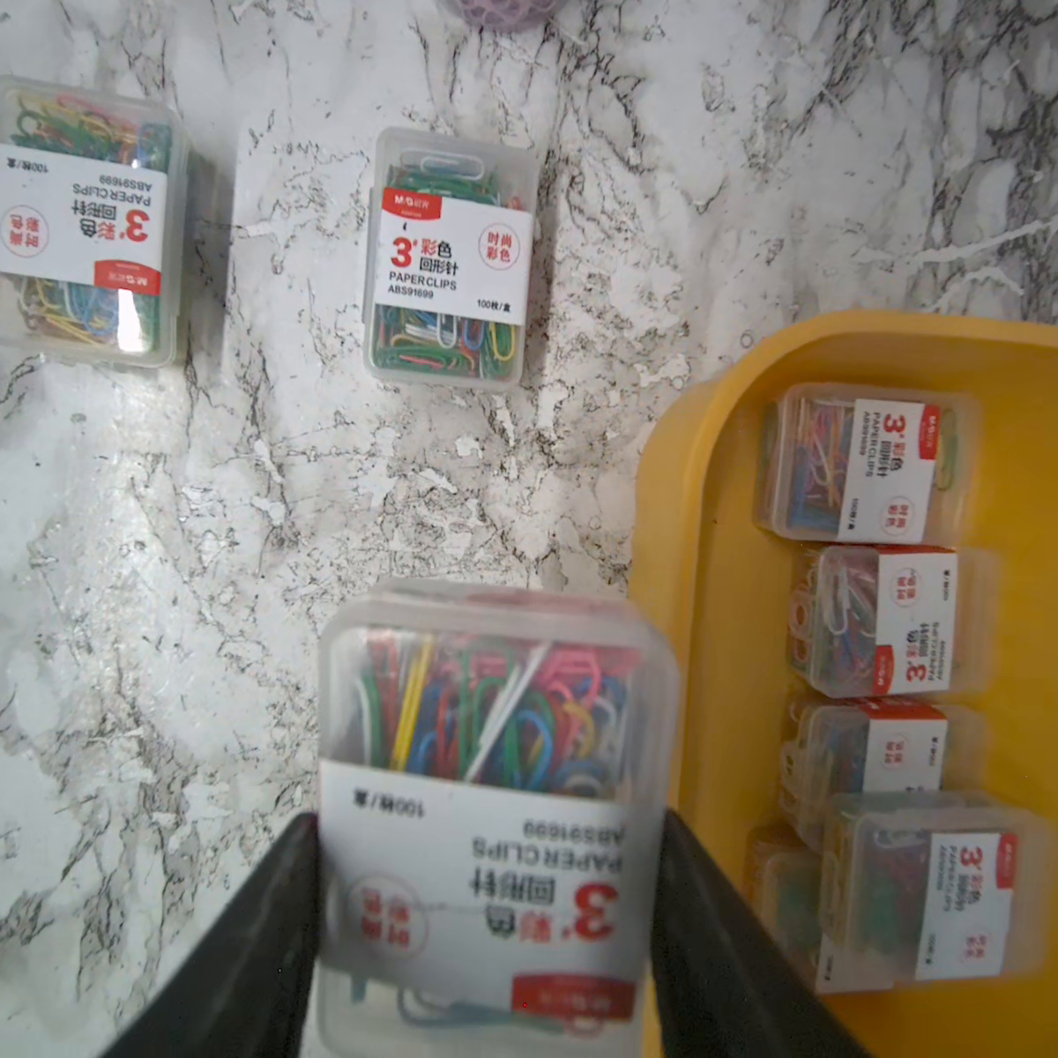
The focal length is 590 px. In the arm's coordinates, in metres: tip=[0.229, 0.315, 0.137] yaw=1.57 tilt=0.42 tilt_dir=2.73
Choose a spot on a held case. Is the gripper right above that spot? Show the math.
Held case: pixel (485, 717)
Going straight down, the gripper lands at: (490, 851)
Offset right in the image ≈ -0.003 m
Offset up in the image ≈ 0.025 m
Image right, in the arm's axes = (cos(yaw), sin(yaw)) = (cos(1.57), sin(1.57)) = (0.001, 1.000)
Image up, in the arm's axes = (-sin(yaw), cos(yaw)) = (-1.000, 0.001)
Move = offset right × image right + offset up × image up = -0.003 × (0.001, 1.000) + 0.025 × (-1.000, 0.001) = (-0.025, -0.003) m
New position = tip + move = (0.229, 0.315) + (-0.025, -0.003) = (0.204, 0.312) m
Length of the move = √((-0.025)² + (-0.003)²) = 0.025 m
Lined up (within 0.02 m)? 0.025 ≥ 0.02, so no
